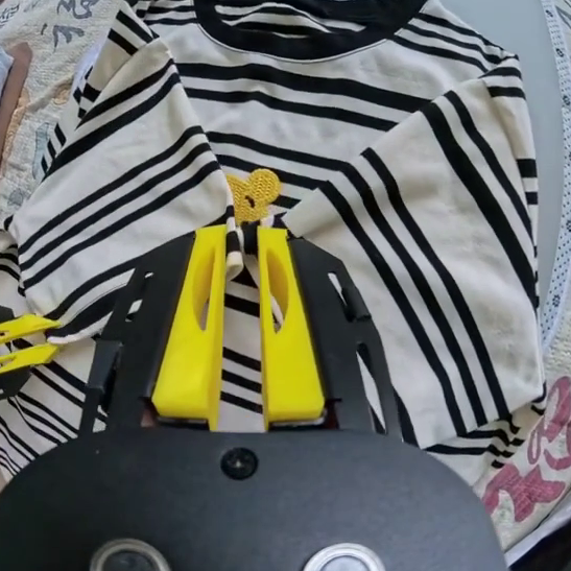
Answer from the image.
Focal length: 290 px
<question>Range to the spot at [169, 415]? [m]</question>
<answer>0.062</answer>
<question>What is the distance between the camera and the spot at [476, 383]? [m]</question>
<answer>0.197</answer>
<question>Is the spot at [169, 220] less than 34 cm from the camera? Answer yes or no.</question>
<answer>yes</answer>
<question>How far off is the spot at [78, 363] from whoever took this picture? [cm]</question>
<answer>21.3</answer>
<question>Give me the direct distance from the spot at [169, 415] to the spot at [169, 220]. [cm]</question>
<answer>16.9</answer>
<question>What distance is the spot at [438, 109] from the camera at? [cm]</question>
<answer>17.9</answer>
